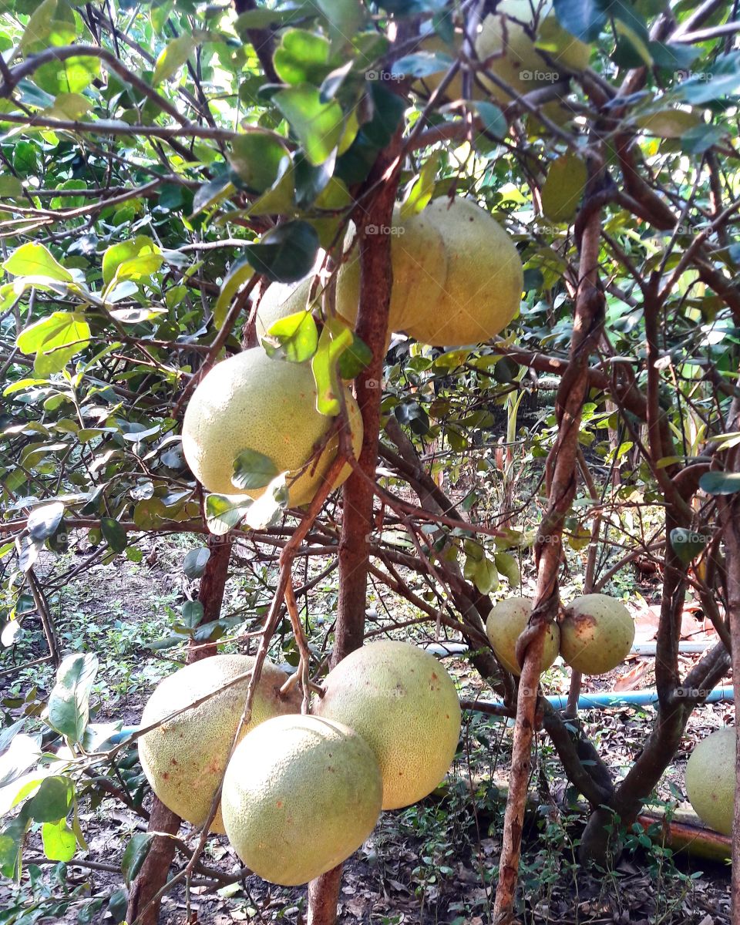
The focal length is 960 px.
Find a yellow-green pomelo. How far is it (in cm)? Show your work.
Location: (203, 729)
Opposite edges: (159, 797), (251, 658)
Size in pixels = sqrt((251 - 159)**2 + (797 - 658)**2) = 167 px
Real size ~ 16.6 cm
Depth = focal length * real size / size in pixels = 960 * 16.6 / 167 = 95.4 cm
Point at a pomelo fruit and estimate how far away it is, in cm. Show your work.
Location: (262, 425)
Opposite edges: (186, 410), (360, 443)
Size in pixels = sqrt((360 - 186)**2 + (443 - 410)**2) = 177 px
Real size ~ 16.2 cm
Depth = focal length * real size / size in pixels = 960 * 16.2 / 177 = 87.9 cm
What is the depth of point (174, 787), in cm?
94.4
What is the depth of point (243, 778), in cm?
84.2
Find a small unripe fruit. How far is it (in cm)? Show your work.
Location: (596, 634)
Opposite edges: (586, 674), (605, 593)
Size in pixels = sqrt((605 - 586)**2 + (674 - 593)**2) = 83 px
Real size ~ 13.2 cm
Depth = focal length * real size / size in pixels = 960 * 13.2 / 83 = 152.7 cm
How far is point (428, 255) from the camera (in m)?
0.974
